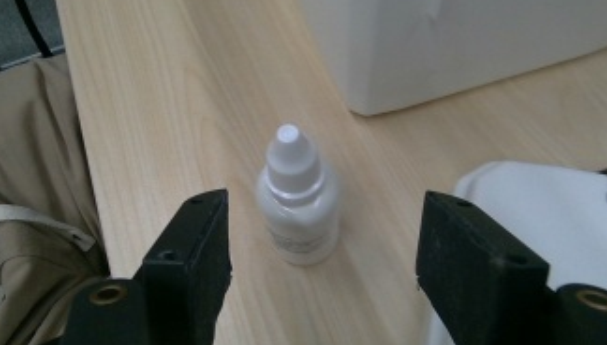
What depth would a depth sensor at the camera report for the bottle near [296, 197]? I need it in inches. Reply in plain English.
Along the camera's viewing axis, the bottle near [296, 197] is 5.3in out.
If I'm looking through this camera, how far away is the lid near [534, 209]? I need it in inches. Reply in plain English.
Looking through the camera, the lid near [534, 209] is about 6.5in away.
How far away from the viewer does pixel [42, 295] sit? I need it in inches. Reply in plain English.
From the viewpoint of this photo, pixel [42, 295] is 11.2in away.
Of the two, pixel [356, 59] and pixel [499, 89], which is closest to the camera? Reply in plain English.
Between pixel [356, 59] and pixel [499, 89], the one that comes first in depth is pixel [356, 59].
Less than 4in between the lens and pixel [130, 149]?
No.
What's the distance from my viewpoint to pixel [561, 317]? I need it in inches. Reply in plain English.
The range from the camera to pixel [561, 317] is 2.5in.
How distant is the lid near [534, 209] from the bottle near [296, 197]? I need it in inches. Reply in plain English.
Between the bottle near [296, 197] and the lid near [534, 209], the distance is 3.9in.
